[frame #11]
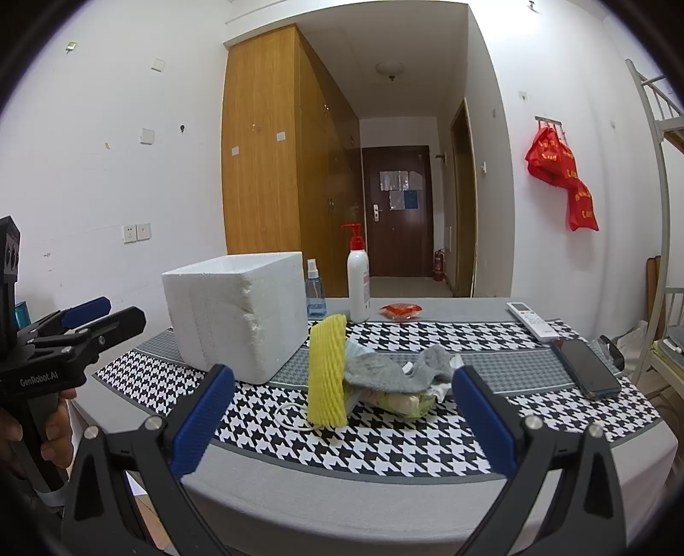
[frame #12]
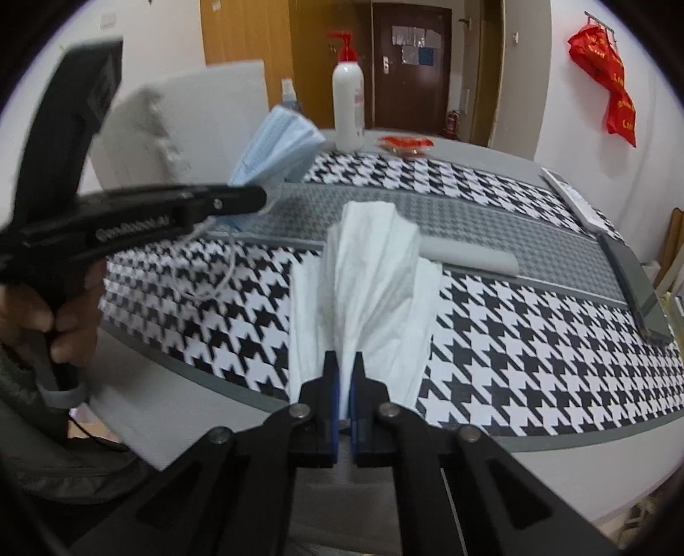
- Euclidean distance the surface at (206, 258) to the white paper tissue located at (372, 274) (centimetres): 16
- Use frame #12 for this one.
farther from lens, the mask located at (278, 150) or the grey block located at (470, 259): grey block
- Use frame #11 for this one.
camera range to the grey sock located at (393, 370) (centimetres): 27
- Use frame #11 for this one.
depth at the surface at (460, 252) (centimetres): 269
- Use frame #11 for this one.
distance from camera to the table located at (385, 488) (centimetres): 18
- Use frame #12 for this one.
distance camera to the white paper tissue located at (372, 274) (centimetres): 12
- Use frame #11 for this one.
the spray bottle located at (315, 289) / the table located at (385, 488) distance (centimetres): 45
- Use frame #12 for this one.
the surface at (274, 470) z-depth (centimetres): 5
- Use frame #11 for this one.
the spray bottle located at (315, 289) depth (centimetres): 58
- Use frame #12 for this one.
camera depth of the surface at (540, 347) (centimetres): 13
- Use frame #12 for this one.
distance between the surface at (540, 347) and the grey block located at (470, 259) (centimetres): 8
